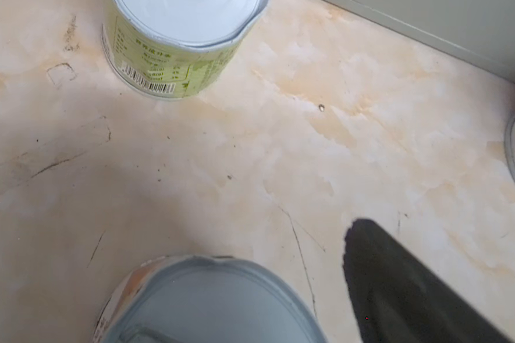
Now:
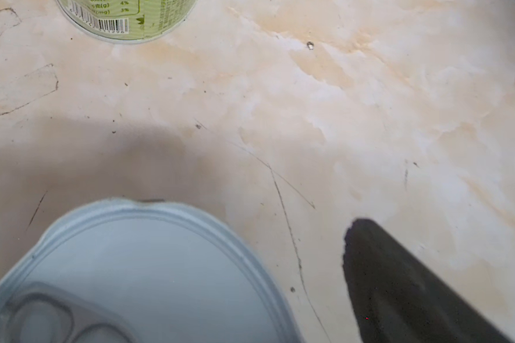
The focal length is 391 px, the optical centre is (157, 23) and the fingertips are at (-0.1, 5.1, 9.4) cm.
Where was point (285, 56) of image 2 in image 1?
[300, 117]
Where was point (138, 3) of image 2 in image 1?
[187, 72]
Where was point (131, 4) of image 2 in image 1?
[180, 74]
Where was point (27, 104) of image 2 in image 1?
[84, 153]
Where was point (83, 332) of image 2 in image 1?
out of view
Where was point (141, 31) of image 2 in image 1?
[183, 92]
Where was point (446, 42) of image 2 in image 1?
[432, 109]
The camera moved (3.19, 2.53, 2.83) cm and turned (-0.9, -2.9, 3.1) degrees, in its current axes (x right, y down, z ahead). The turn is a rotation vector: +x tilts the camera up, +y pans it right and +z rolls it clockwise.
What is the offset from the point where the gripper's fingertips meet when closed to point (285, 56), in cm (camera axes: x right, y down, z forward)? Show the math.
In image 1: (300, 117)
Lens distortion: small, but non-square pixels can throw off triangulation
Depth by eye ≈ 18.1 cm
Right of the camera = (x - centre x) × depth / focal length = (285 - 157) × 18.1 / 391 = 5.9 cm
Down from the camera = (y - centre y) × depth / focal length = (56 - 23) × 18.1 / 391 = 1.5 cm
Offset = (right, down, depth) - fingertips = (5.9, 1.5, 18.1) - (-0.1, 5.1, 9.4) = (6.0, -3.6, 8.7) cm
Between the fingers? no
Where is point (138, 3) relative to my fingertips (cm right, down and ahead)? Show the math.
In image 1: (187, 72)
Lens distortion: small
With the camera's turn undone = (187, 72) rotated by (0.9, 2.9, -3.1) degrees = (209, 64)
Disparity in x = 209 - 138 = 71 px
Pixels from centre = 209 - 157 = 52 px
Depth = (focal length × move right - pixels from centre × move ahead) / disparity = (391 × 3.19 - 52 × 2.83) / 71 = (1247.29 - 147.16) / 71 = 1100.13 / 71 = 15.5 cm
Right of the camera = (x - centre x) × depth / focal length = (138 - 157) × 15.5 / 391 = -0.8 cm
Down from the camera = (y - centre y) × depth / focal length = (3 - 23) × 15.5 / 391 = -0.8 cm
Offset = (right, down, depth) - fingertips = (-0.8, -0.8, 15.5) - (-0.1, 5.1, 9.4) = (-0.7, -5.9, 6.1) cm
Between the fingers? no
